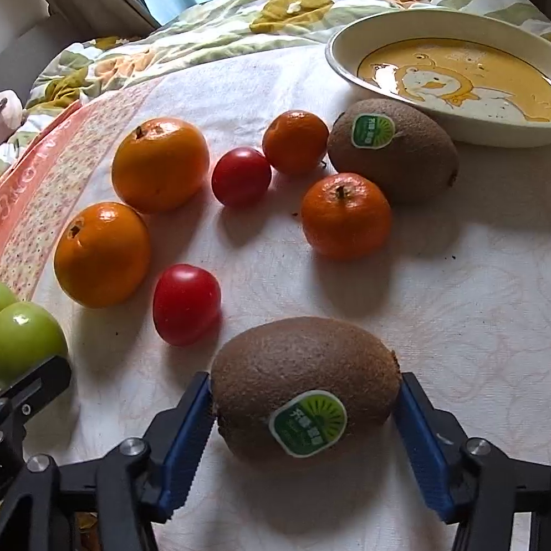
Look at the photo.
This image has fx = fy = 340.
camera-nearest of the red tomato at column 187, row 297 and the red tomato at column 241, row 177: the red tomato at column 187, row 297
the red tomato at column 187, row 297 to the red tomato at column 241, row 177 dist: 6.9cm
